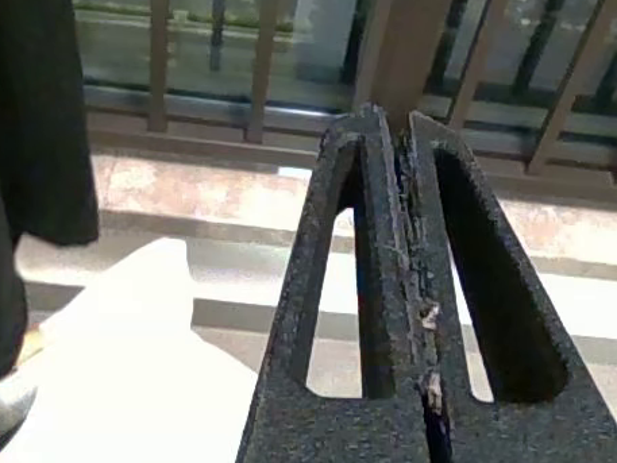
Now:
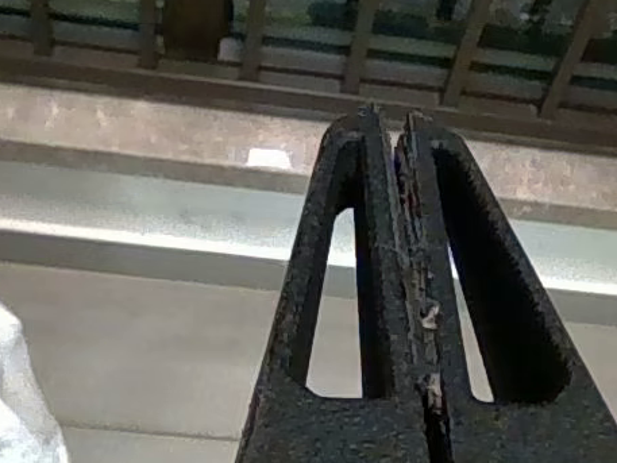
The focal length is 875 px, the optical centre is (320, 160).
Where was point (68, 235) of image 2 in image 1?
[254, 300]
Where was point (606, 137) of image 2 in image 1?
out of view
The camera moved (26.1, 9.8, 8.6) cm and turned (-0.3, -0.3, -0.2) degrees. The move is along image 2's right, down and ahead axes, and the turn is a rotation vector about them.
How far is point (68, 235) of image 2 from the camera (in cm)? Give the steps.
Match in image 1: (254, 300)
Lens distortion: small
Corrected for the turn = (254, 300) rotated by (0.3, 0.3, 0.2) degrees = (258, 295)
Shift in x = 258 - 68 = 190 px
Pixels from centre = 258 - 320 = -62 px
Depth = (focal length * move right - pixels from centre * move ahead) / shift = (875 * 26.1 - (-62) * 8.6) / 190 = (22837.5 - (-533.2)) / 190 = 23370.7 / 190 = 123.0 cm
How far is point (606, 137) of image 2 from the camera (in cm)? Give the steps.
Match in image 1: out of view, so can't triangulate
Depth ~ 113.5 cm
